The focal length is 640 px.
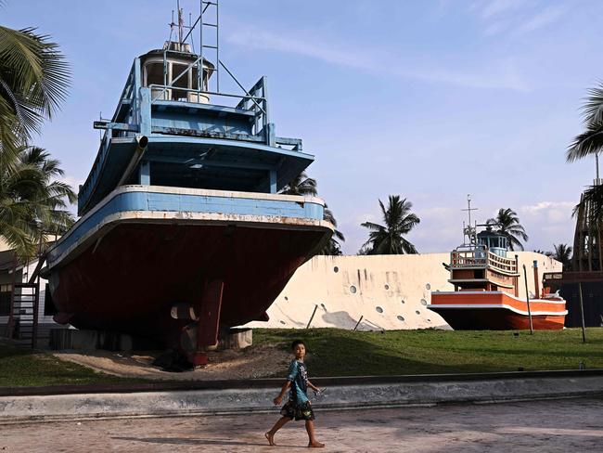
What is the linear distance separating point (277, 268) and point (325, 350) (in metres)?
2.97

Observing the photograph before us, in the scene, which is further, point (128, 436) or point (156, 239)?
point (156, 239)

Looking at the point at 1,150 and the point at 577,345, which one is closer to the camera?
the point at 1,150

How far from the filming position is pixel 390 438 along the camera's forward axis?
24.7 feet

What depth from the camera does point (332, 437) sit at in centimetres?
762

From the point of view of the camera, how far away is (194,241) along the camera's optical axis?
12.9 metres

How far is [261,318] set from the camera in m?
17.1

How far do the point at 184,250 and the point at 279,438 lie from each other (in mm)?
6154

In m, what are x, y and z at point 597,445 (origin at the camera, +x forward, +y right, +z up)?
(6.88, 3.17, -2.33)

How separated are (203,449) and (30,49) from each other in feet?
27.6

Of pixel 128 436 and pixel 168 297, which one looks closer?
pixel 128 436

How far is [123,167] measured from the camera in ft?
49.3

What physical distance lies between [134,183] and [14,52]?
486 cm

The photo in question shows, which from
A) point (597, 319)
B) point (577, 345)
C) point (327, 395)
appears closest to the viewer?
point (327, 395)

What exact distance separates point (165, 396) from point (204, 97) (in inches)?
385

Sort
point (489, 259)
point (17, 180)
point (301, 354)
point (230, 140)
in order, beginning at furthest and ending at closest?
point (489, 259) > point (17, 180) > point (230, 140) > point (301, 354)

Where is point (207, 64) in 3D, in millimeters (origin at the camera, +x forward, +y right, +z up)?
(17938, -2623, 4510)

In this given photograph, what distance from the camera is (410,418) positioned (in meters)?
9.27

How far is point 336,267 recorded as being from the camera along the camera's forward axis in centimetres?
3678

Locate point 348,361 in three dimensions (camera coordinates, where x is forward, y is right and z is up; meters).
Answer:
(15.30, 1.11, -3.21)

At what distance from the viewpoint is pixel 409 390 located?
1077 centimetres

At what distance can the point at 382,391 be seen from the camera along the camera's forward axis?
1062 centimetres

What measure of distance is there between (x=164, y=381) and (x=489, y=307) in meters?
25.3
